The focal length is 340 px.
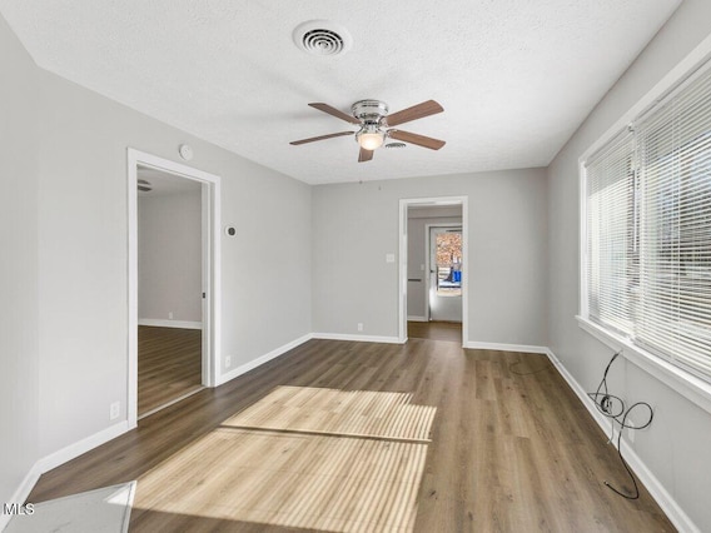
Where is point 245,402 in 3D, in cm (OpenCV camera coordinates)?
(-102, 127, 325)

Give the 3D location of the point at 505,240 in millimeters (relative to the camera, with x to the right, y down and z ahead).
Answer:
(2141, -366, 4828)

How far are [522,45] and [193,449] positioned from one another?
3323mm

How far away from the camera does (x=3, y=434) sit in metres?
1.77

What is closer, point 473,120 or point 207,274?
point 473,120

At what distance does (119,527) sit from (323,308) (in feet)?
13.4

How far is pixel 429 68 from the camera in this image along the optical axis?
2165 millimetres

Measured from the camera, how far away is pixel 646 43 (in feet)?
6.17

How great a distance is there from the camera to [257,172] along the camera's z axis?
14.2ft

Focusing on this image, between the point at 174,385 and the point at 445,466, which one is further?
the point at 174,385

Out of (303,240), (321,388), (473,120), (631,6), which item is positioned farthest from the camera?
(303,240)

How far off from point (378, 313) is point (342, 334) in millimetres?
716

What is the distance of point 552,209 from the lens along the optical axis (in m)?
4.31

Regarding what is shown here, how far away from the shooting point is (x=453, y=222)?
7605 mm

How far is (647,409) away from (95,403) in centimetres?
361

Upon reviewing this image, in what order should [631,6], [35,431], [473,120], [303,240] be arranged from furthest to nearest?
[303,240]
[473,120]
[35,431]
[631,6]

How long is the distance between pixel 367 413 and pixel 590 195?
9.13ft

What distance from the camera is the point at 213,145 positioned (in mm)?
3629

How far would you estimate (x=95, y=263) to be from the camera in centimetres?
252

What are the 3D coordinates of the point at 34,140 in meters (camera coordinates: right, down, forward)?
(-1.93, -0.76, 2.15)

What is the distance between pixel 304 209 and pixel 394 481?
4.23 m

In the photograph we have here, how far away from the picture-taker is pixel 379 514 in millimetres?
1797

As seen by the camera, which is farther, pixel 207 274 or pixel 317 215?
pixel 317 215
